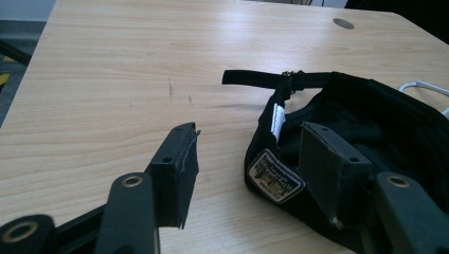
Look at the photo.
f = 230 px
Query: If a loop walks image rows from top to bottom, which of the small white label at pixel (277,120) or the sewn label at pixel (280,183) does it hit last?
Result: the sewn label
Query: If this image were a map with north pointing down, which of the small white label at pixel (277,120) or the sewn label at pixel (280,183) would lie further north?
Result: the sewn label
